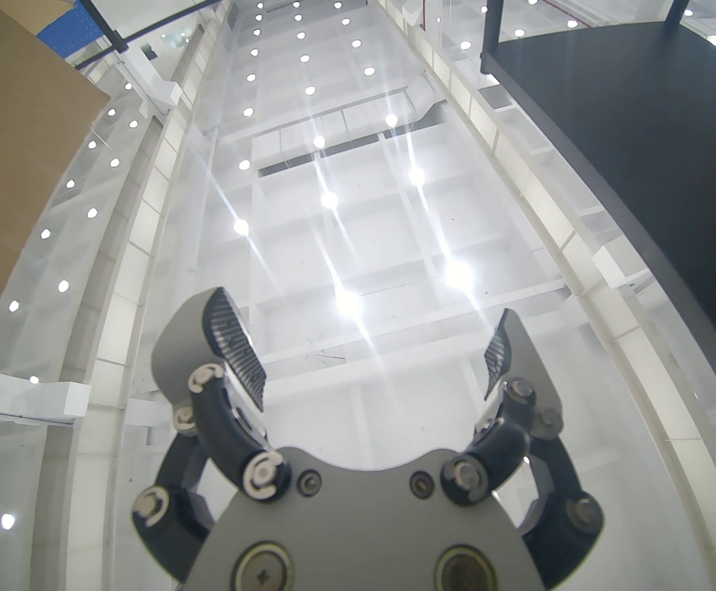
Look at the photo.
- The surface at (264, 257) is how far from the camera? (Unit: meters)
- 7.42 m
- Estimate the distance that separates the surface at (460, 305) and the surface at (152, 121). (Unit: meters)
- 11.43 m
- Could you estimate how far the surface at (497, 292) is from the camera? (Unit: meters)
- 6.33 m
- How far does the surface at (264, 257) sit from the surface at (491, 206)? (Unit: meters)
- 6.25 m
